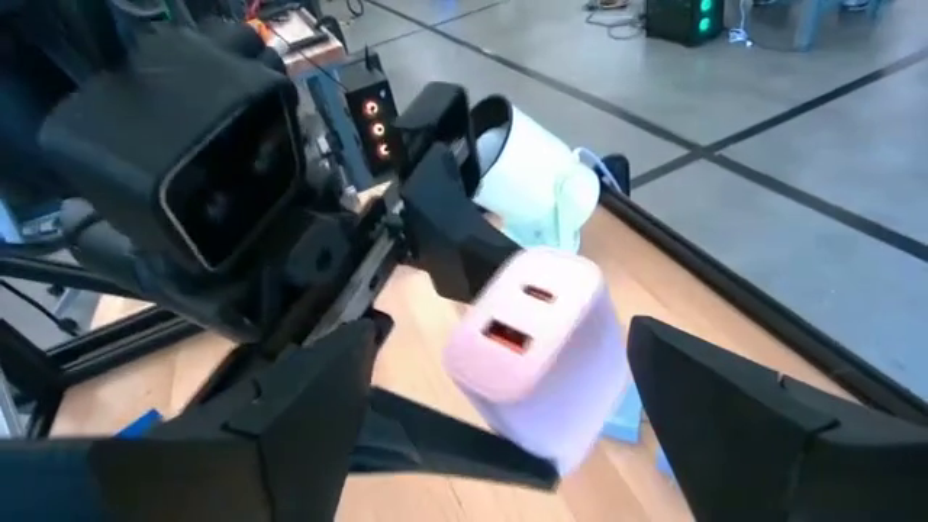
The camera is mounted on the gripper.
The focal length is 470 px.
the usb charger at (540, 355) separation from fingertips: 0.011 m
